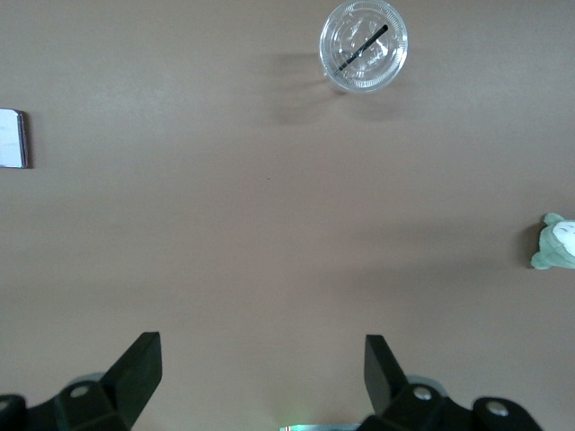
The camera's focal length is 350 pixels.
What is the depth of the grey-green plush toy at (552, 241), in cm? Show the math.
Real size ≈ 8.6 cm
Opposite edges: (552, 214), (552, 266)
Apparent size = 266 - 214 = 52 px
Distance from the camera = focal length × real size / apparent size = 350 × 8.6 / 52 = 57.9 cm
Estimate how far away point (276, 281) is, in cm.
58.8
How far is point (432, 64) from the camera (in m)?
0.520
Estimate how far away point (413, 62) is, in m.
0.519
